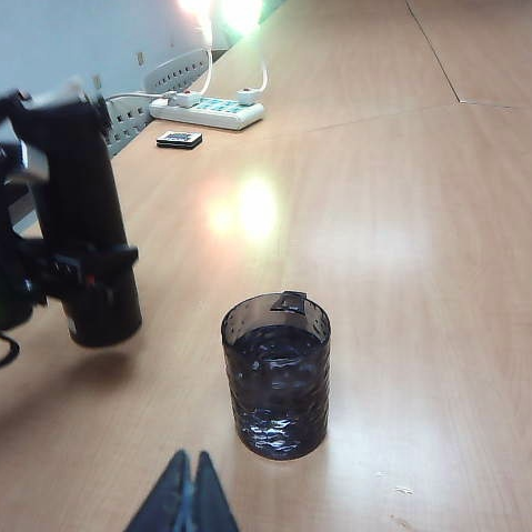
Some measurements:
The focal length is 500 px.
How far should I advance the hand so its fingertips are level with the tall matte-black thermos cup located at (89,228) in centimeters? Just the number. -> 29.1
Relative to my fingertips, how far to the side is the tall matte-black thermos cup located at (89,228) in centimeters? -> left: 11.2
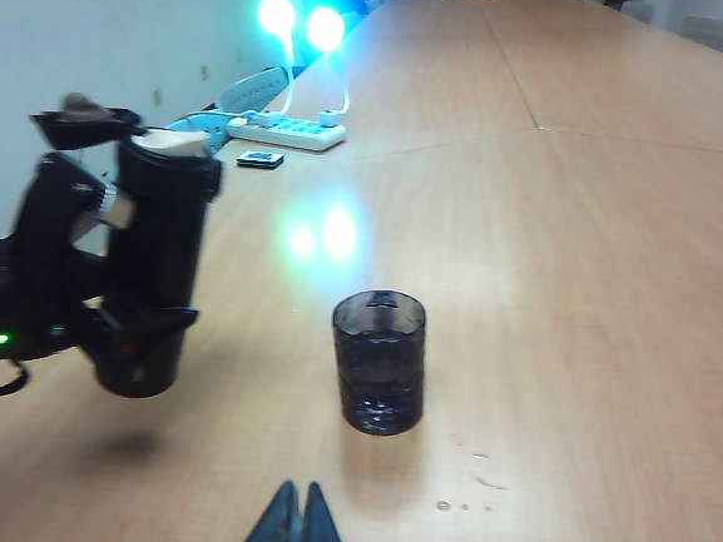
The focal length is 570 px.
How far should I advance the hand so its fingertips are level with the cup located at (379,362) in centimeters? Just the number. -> 27.7
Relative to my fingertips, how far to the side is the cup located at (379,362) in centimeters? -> right: 2.7
